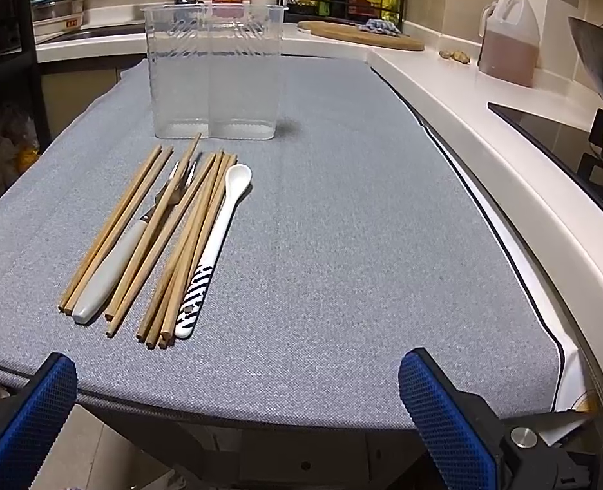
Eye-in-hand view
sensor-to-holder located at (x=212, y=75) distance	15.6 in
range to the spot at (x=372, y=183)	15.0 in
the spot at (x=53, y=241)-the spot at (x=347, y=140) closer to camera	the spot at (x=53, y=241)
distance from the spot at (x=372, y=183) to the holder located at (x=212, y=75)	8.1 in
camera range to the spot at (x=39, y=147)	33.5 in
the spot at (x=211, y=118) range from camera	16.7 in
